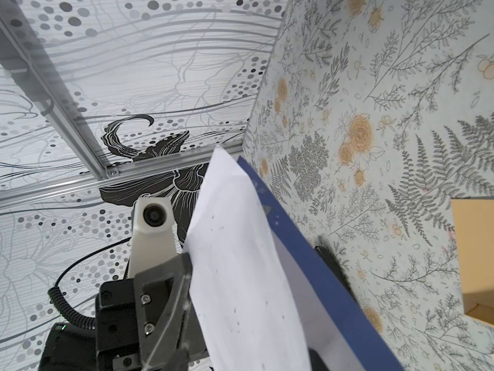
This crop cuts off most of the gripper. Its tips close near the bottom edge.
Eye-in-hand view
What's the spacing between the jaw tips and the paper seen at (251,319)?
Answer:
0.030 metres
